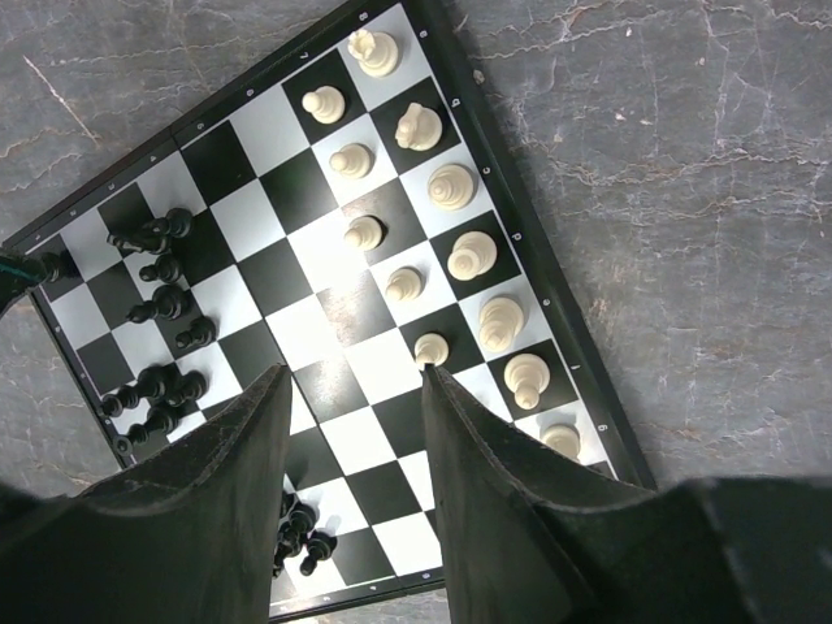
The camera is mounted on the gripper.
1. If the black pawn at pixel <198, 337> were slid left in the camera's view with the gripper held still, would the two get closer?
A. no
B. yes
A
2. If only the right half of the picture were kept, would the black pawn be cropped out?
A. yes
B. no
A
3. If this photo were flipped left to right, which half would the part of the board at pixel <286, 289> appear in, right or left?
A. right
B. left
A
